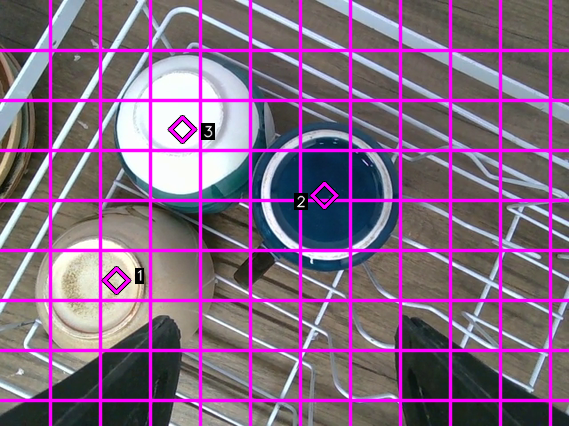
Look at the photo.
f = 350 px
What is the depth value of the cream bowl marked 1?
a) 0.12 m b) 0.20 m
b
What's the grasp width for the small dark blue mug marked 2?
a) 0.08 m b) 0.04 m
a
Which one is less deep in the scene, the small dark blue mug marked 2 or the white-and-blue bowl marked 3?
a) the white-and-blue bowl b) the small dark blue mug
b
